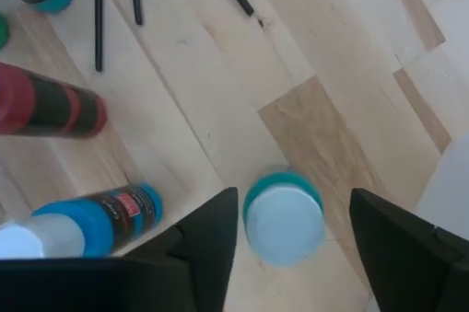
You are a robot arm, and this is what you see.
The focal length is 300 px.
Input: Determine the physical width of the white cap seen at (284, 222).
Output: 2.6 cm.
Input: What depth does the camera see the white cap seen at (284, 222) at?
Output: 9.9 cm.
